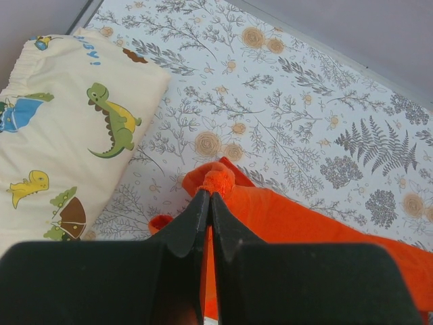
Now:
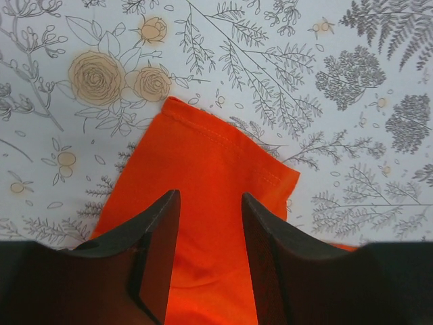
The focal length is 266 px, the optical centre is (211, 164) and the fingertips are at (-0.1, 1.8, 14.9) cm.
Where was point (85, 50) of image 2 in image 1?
[206, 131]
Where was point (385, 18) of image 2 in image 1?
[360, 144]
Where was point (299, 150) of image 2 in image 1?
[309, 207]
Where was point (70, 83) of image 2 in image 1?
[195, 143]
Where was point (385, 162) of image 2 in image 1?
[367, 229]
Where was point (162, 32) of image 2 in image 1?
[242, 130]
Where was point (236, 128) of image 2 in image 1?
[273, 185]
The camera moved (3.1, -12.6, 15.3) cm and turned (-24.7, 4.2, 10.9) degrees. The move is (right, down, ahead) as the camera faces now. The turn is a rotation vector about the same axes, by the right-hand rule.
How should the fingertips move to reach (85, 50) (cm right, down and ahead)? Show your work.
In image 1: (206, 131)
Lens distortion: small
Corrected for the turn = (206, 131) rotated by (24.7, -4.2, -10.9) degrees = (164, 3)
Shift in x = 164 - 85 = 79 px
Pixels from centre = 164 - 211 = -47 px
Depth = (focal length * move right - pixels from centre * move ahead) / shift = (266 * 3.1 - (-47) * 15.3) / 79 = (824.6 - (-719.1)) / 79 = 1543.7 / 79 = 19.5 cm
Right of the camera: about -9.3 cm
Down from the camera: about -8.5 cm
From the fingertips = (right, down, depth) - fingertips = (-9.3, -8.5, 19.5) - (-0.1, 1.8, 14.9) = (-9.2, -10.3, 4.6) cm
Is that point where the fingertips would close? no
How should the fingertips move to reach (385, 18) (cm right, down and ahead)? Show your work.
In image 1: (360, 144)
Lens distortion: small
Corrected for the turn = (360, 144) rotated by (24.7, -4.2, -10.9) degrees = (338, -11)
Shift in x = 338 - 385 = -47 px
Pixels from centre = 338 - 211 = 127 px
Depth = (focal length * move right - pixels from centre * move ahead) / shift = (266 * 3.1 - 127 * 15.3) / (-47) = (824.6 - 1943.1) / (-47) = -1118.5 / (-47) = 23.8 cm
Right of the camera: about 15.9 cm
Down from the camera: about -13.3 cm
From the fingertips = (right, down, depth) - fingertips = (15.9, -13.3, 23.8) - (-0.1, 1.8, 14.9) = (16.0, -15.1, 8.9) cm
Is that point where the fingertips would close? no
